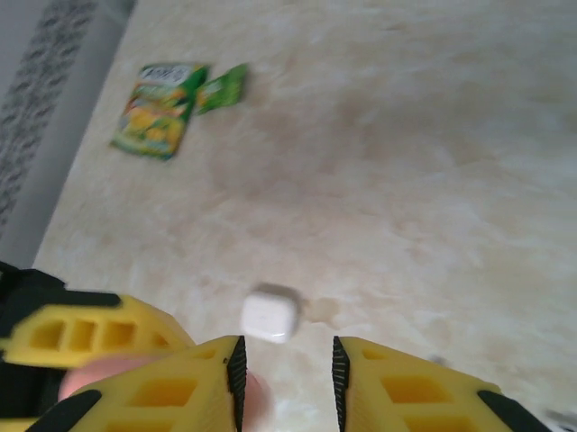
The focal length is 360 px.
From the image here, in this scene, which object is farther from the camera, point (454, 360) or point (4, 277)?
point (454, 360)

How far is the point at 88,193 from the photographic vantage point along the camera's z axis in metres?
0.57

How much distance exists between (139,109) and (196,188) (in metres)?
0.16

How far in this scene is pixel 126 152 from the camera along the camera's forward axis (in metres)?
0.55

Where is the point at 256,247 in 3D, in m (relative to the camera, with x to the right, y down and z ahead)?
(-0.036, 0.030, 0.395)

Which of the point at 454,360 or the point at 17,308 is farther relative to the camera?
the point at 454,360

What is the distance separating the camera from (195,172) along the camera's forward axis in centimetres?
46.8

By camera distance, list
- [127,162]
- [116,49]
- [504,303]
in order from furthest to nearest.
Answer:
1. [116,49]
2. [127,162]
3. [504,303]

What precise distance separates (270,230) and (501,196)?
8.78 inches

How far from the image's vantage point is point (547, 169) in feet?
0.94

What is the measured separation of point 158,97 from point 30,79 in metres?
0.26

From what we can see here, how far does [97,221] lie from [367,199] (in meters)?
0.41

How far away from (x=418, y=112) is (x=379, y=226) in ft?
0.40

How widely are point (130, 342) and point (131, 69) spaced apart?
1.961 ft

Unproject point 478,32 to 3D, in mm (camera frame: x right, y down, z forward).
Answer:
(183, -181, 339)

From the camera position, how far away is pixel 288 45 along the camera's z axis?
17.64 inches

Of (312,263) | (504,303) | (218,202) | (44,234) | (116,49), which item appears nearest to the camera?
(504,303)

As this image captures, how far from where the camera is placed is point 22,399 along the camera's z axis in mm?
145

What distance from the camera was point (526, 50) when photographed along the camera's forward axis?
0.32 m

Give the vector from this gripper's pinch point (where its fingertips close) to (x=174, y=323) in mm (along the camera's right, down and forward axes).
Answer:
(-44, 4, 42)

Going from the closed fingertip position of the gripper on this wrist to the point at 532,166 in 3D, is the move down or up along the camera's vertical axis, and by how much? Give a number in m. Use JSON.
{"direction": "up", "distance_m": 0.080}

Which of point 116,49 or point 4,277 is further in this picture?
point 116,49

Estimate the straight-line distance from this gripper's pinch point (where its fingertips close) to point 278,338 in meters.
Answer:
0.26

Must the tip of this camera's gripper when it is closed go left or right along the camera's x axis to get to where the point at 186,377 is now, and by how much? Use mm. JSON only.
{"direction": "left", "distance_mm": 21}

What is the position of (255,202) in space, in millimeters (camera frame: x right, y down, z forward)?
(-38, -19, 411)

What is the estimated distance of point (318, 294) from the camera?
348mm

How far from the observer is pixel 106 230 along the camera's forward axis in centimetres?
52.2
